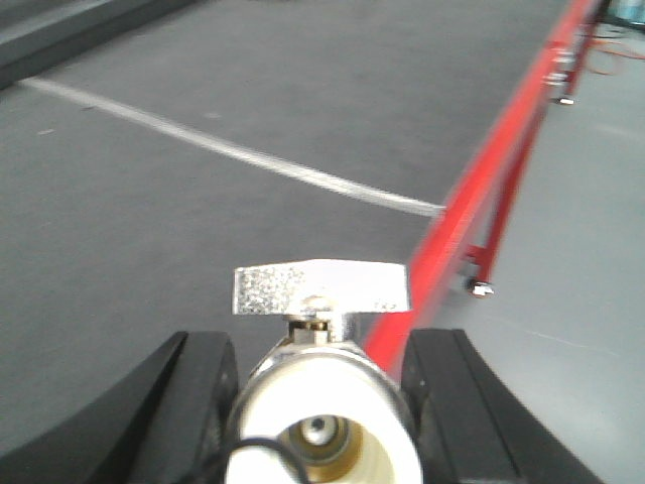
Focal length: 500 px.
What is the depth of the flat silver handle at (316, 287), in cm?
12.7
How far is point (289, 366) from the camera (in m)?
0.098
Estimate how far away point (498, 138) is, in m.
0.764
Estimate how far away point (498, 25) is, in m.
1.017
